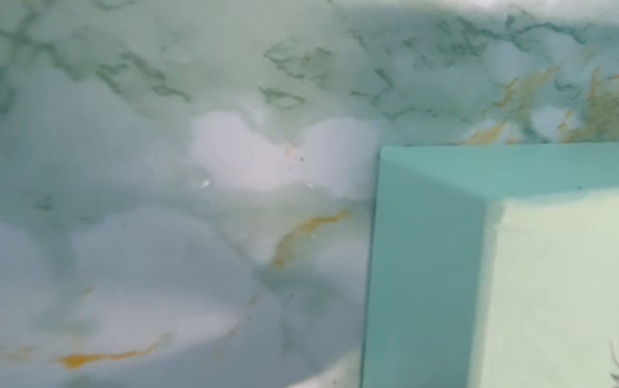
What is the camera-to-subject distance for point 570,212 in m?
0.08

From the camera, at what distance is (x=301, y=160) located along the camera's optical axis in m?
0.10

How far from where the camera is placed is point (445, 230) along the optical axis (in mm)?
86

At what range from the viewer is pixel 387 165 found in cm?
10.2

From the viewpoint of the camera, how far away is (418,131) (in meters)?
0.11

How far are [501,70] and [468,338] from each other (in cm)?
6.3

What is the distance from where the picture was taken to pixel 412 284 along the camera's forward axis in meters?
0.10

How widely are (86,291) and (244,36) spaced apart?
47 mm

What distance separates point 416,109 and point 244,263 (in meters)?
0.05

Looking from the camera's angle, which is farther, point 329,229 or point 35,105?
point 329,229

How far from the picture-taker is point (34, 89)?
79 mm

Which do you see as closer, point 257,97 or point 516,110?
point 257,97

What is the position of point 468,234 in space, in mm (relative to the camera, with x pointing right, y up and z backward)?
(26, -6, -81)

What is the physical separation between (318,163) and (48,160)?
0.04 metres

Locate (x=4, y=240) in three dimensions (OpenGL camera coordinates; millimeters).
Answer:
(-45, -6, -82)

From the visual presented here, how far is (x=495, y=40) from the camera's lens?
0.368 feet

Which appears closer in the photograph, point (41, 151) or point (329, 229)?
point (41, 151)

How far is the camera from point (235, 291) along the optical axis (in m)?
0.10

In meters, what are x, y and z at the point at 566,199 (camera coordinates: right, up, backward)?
(0.044, -0.001, -0.082)

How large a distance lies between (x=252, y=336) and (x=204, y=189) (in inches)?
1.17
